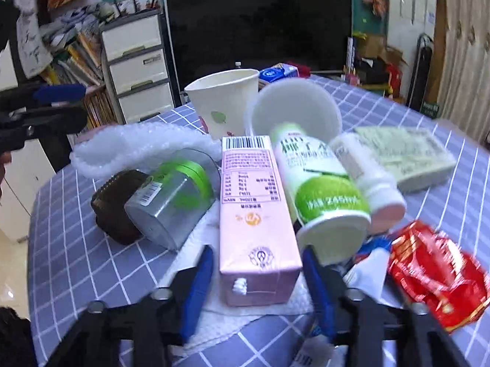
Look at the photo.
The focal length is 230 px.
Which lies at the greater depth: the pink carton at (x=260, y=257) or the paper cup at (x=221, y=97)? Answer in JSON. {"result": "paper cup"}
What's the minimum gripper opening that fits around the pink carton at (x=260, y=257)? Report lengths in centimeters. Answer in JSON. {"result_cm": 3.6}
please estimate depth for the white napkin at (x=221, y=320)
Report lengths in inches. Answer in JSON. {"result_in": 4.7}
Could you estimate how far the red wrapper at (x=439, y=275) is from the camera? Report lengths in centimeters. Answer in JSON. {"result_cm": 11.3}
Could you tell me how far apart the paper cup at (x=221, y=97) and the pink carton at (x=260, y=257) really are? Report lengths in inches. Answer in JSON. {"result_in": 6.0}
